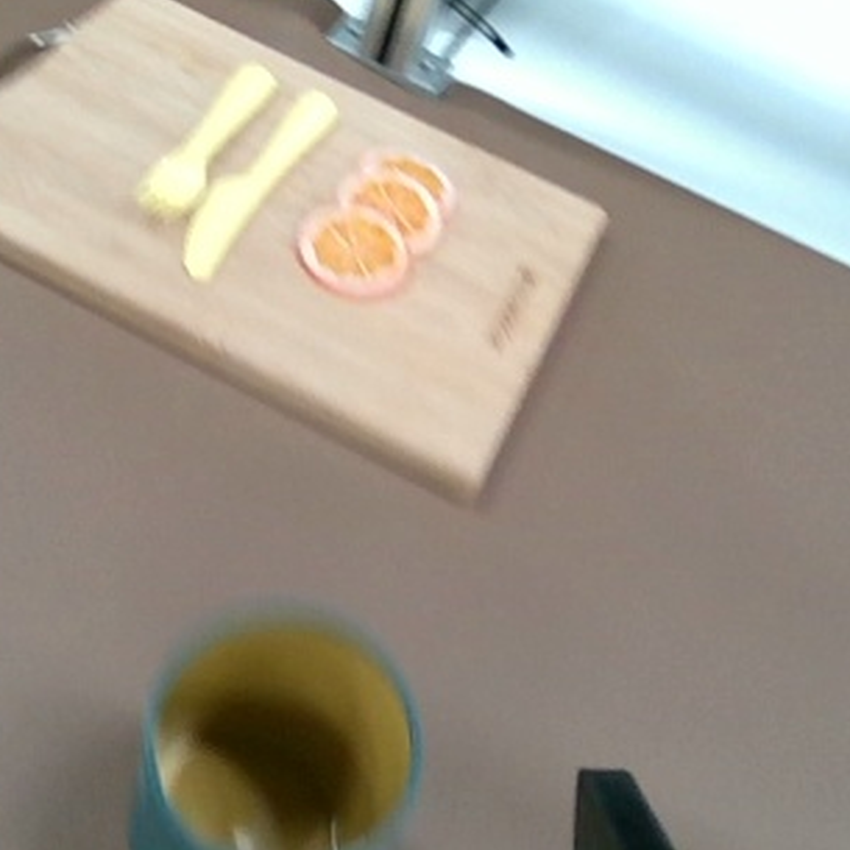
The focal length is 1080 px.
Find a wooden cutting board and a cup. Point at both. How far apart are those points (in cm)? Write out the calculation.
Wooden cutting board: pixel (416, 374), depth ≈ 52.6 cm
Cup: pixel (280, 742), depth ≈ 38.0 cm
Difference in the image plane ≈ 14.9 cm
Depth difference = 52.6 − 38.0 = 14.6 cm
Distance = √(difference in the image plane² + depth difference²) = √(14.9² + 14.6²) = 20.9 cm
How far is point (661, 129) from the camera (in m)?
0.764
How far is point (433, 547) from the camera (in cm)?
48.2
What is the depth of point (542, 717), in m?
0.442
